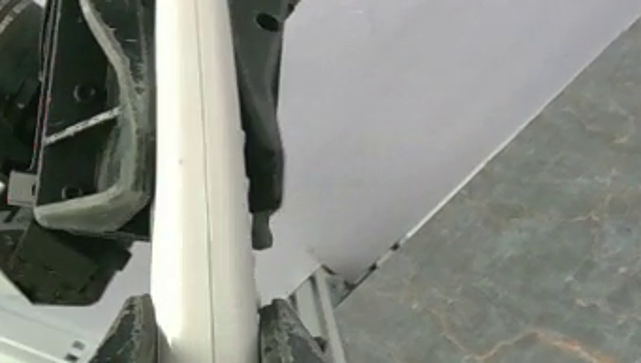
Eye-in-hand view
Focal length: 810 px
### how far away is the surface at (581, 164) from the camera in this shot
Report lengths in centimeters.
Close to 62.2 cm.

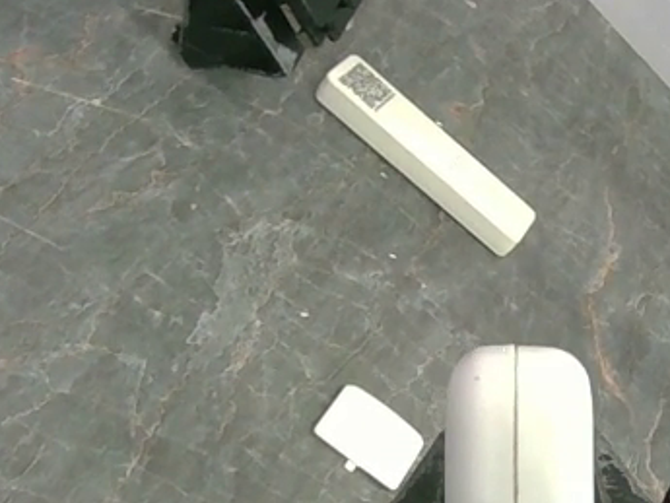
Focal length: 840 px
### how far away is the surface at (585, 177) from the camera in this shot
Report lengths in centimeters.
Close to 60.6 cm.

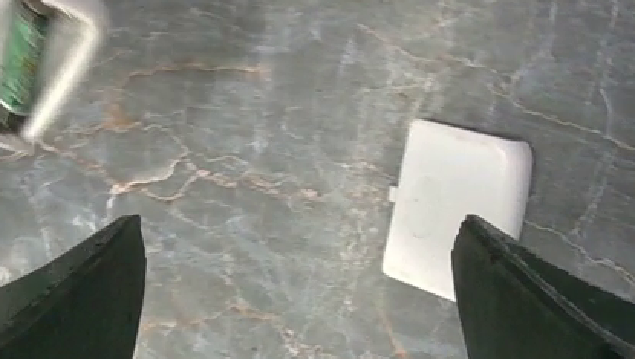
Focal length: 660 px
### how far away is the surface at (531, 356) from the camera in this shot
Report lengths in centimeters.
Close to 10.0 cm.

